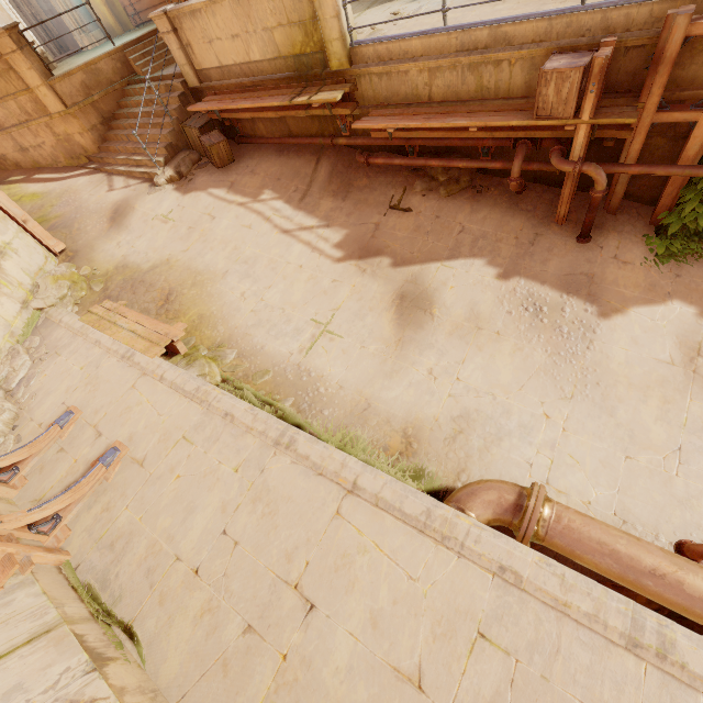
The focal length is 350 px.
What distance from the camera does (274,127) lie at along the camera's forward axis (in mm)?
9117

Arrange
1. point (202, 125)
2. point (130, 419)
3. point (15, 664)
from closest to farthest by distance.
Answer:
point (15, 664)
point (130, 419)
point (202, 125)

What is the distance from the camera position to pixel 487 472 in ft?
16.2

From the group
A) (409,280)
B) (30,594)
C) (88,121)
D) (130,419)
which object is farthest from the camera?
(88,121)

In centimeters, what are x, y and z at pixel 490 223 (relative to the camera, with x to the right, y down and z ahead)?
(277, -255, 702)

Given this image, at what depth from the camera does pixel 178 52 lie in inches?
345

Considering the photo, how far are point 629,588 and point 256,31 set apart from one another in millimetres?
11110

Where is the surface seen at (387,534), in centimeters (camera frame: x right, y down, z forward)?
(36, 186, 358)

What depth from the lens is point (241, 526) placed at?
400 cm

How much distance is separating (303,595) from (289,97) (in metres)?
8.95

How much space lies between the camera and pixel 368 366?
6133 mm

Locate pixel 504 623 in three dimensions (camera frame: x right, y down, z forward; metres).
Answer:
(1.29, 2.29, 2.97)

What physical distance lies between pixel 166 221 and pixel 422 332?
7.21 meters

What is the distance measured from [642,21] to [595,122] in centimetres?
120

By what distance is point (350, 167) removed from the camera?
834cm

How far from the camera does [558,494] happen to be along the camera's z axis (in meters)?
4.71

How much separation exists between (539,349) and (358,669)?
4952 mm

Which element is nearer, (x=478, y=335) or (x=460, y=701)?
(x=460, y=701)

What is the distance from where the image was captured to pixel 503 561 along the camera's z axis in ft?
10.4

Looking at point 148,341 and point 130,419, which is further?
point 148,341

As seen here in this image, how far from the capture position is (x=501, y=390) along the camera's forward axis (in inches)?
221

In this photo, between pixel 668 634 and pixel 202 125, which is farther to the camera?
pixel 202 125

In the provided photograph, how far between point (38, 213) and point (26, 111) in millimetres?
3281
